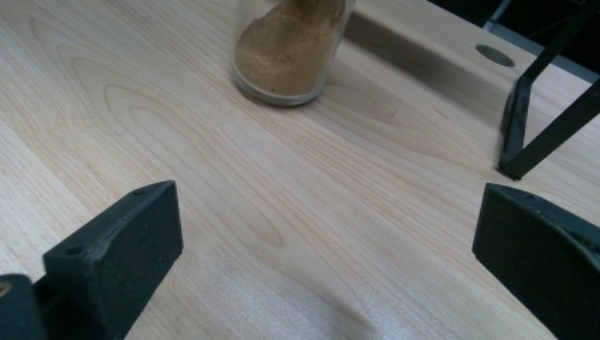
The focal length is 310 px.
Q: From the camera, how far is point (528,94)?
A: 7.9 in from the camera.
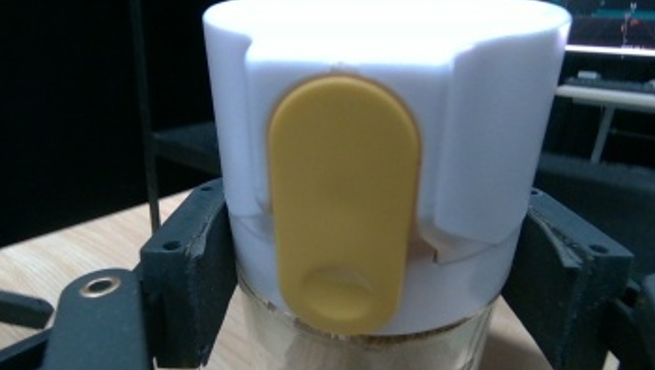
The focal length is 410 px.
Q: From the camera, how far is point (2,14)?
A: 32.2 in from the camera.
